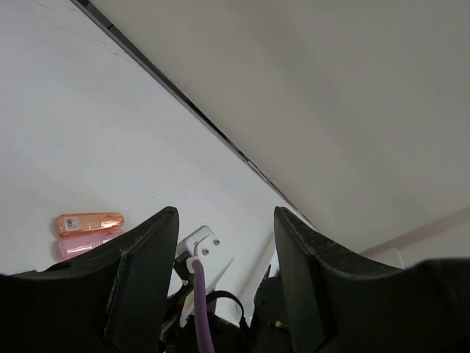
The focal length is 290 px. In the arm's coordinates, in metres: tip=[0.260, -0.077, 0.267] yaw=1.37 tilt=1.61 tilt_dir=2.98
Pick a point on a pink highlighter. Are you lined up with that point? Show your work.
Pink highlighter: at (70, 246)
Going straight down, the gripper lands at: (44, 322)
Gap right in the image ≈ -0.009 m (measured parallel to the ground, though from here the point appears right of the landing spot)
Gap up in the image ≈ 0.078 m
Image right, in the arm's axes = (cos(yaw), sin(yaw)) = (cos(1.37), sin(1.37)) = (0.199, 0.980)
Image up, in the arm's axes = (-sin(yaw), cos(yaw)) = (-0.980, 0.199)
Move = gap right × image right + gap up × image up = -0.009 × (0.199, 0.980) + 0.078 × (-0.980, 0.199) = (-0.078, 0.007) m
New position = tip + move = (0.260, -0.077) + (-0.078, 0.007) = (0.182, -0.070) m
Length of the move = √((-0.078)² + 0.007²) = 0.078 m
Lined up (within 0.02 m)? 0.078 ≥ 0.02, so no
